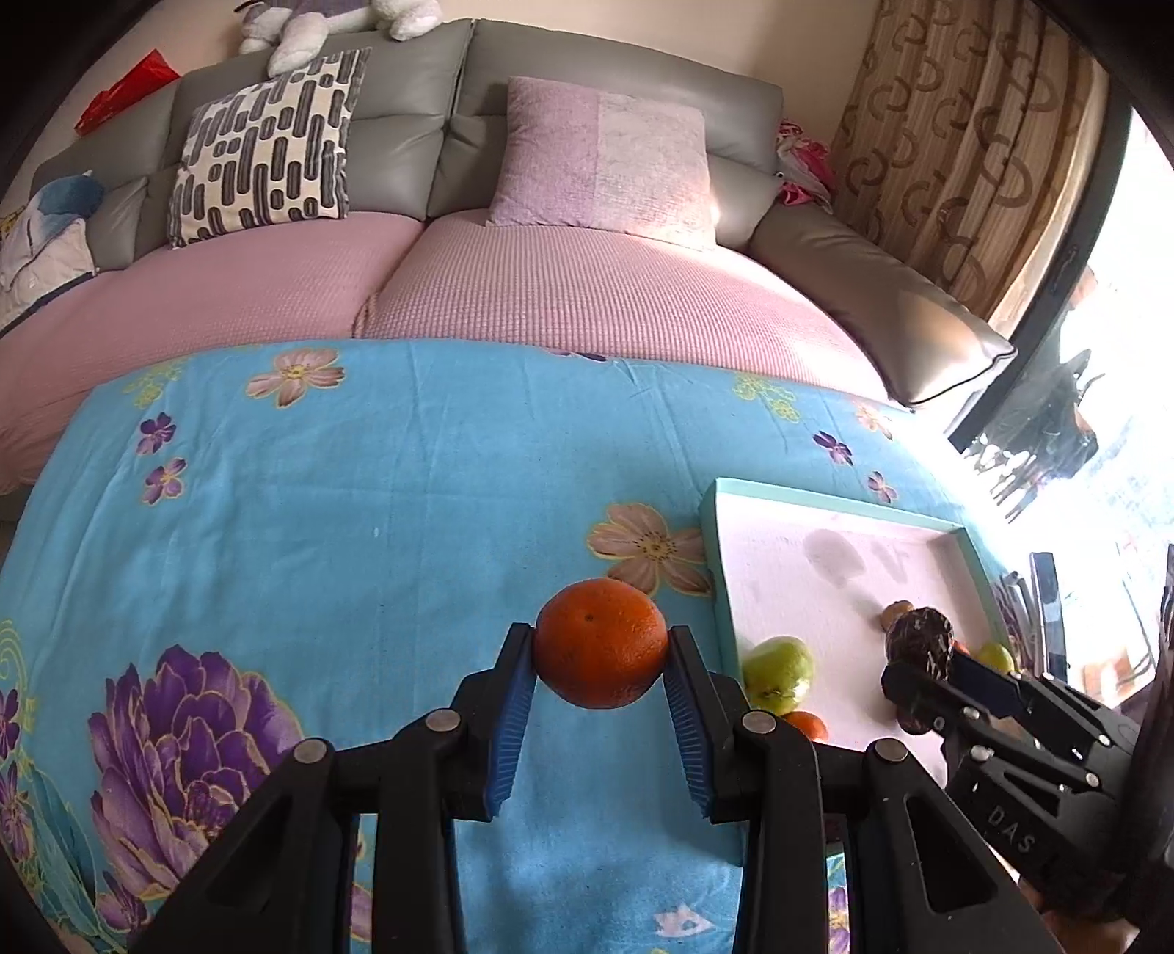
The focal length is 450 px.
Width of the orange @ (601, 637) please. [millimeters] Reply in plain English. The width across the orange @ (601, 637) works out to 34 millimeters.
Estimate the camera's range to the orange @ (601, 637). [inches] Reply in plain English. Seen from the camera, the orange @ (601, 637) lies at a depth of 4 inches.
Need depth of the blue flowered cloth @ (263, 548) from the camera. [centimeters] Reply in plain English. The z-distance from the camera to the blue flowered cloth @ (263, 548) is 21 centimeters.
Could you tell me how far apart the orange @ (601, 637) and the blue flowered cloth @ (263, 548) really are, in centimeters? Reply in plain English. In the real scene, the orange @ (601, 637) and the blue flowered cloth @ (263, 548) are separated by 22 centimeters, point to point.
